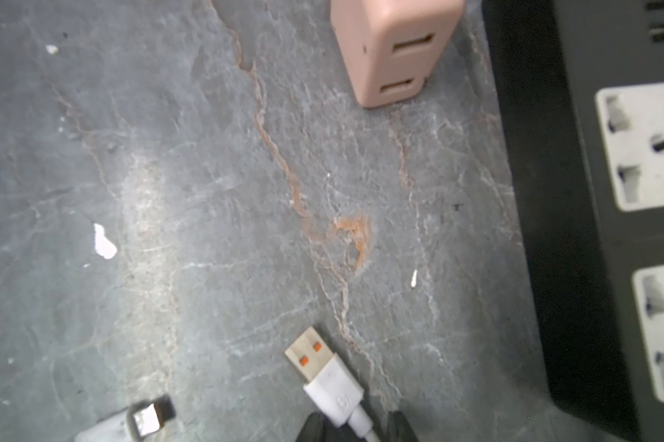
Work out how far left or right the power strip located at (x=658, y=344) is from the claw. 8 cm to the right
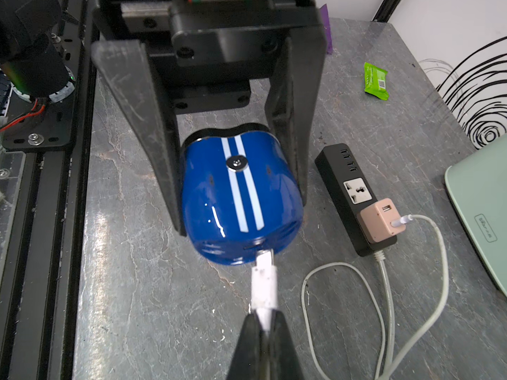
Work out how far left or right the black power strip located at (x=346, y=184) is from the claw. 12 cm to the right
